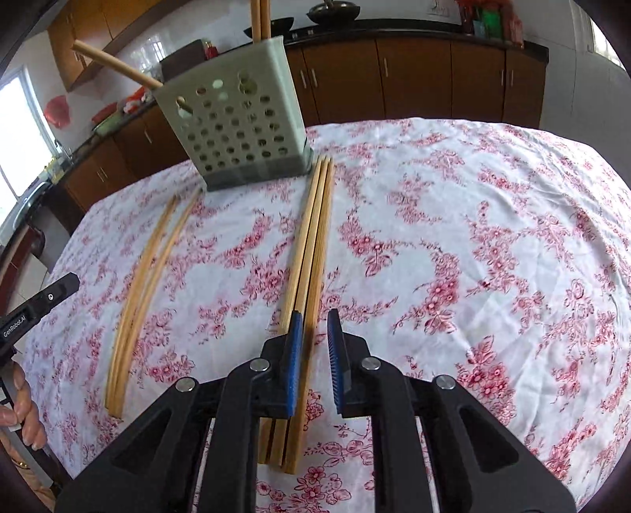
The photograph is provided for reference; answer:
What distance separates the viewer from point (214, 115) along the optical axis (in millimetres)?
188

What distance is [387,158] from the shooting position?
0.23m

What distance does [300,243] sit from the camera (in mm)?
175

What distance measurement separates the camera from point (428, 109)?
3.556ft

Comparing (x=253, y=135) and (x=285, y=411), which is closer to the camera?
(x=285, y=411)

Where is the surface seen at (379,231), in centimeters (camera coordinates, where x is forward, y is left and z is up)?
(17.4, -4.7, 1.8)

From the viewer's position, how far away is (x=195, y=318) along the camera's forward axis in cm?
15.9

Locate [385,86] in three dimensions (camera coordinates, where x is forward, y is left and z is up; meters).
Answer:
(1.021, -0.375, 0.902)

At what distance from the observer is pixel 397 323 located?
0.422 ft

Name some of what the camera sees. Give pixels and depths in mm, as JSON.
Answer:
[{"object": "pale green perforated utensil holder", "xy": [237, 126], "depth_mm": 199}]

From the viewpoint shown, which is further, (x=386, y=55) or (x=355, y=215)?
(x=386, y=55)

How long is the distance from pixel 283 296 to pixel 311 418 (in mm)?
79

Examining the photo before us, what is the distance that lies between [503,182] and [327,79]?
1.20 meters

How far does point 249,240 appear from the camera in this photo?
0.650 feet

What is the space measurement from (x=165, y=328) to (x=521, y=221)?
0.997 ft

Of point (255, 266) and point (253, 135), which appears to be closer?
point (255, 266)

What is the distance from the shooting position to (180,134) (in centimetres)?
20.3
